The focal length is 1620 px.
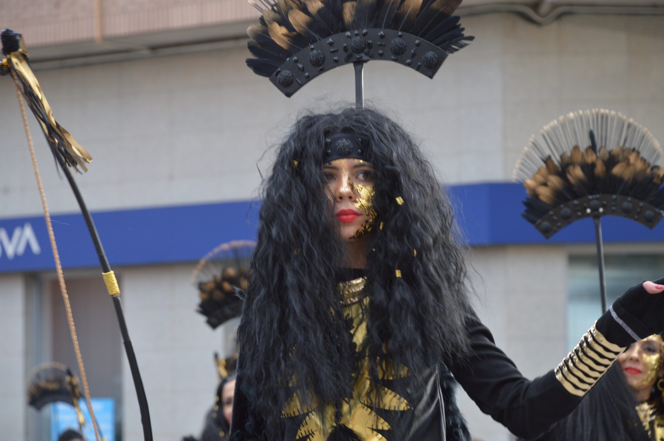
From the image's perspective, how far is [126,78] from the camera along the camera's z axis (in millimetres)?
17453

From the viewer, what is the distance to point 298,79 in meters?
5.26

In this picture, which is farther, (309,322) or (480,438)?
(480,438)

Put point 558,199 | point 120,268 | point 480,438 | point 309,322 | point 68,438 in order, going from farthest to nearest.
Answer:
point 120,268 → point 480,438 → point 68,438 → point 558,199 → point 309,322

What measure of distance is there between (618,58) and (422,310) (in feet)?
34.9

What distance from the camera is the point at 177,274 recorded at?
16.3 meters

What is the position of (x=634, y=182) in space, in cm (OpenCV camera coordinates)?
(131, -16, 702)

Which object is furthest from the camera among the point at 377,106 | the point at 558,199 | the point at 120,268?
the point at 120,268

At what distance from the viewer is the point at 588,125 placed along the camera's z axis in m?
8.41

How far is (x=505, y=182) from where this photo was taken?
46.9 feet

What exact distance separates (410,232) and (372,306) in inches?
9.6

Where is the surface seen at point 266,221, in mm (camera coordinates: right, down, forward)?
(-192, 3, 4770)

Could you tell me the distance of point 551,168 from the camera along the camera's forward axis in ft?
24.2

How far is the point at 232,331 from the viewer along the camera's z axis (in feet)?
51.8

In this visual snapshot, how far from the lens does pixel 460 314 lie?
14.7 feet

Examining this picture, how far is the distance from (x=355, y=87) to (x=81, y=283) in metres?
13.6

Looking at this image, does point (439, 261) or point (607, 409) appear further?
point (607, 409)

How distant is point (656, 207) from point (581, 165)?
1.28ft

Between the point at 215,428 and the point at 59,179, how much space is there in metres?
9.53

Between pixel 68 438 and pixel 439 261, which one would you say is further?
pixel 68 438

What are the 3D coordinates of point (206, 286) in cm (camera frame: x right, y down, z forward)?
(-82, 43, 1057)

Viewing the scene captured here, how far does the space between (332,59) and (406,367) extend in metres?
1.25

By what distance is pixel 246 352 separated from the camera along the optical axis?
4.66 meters
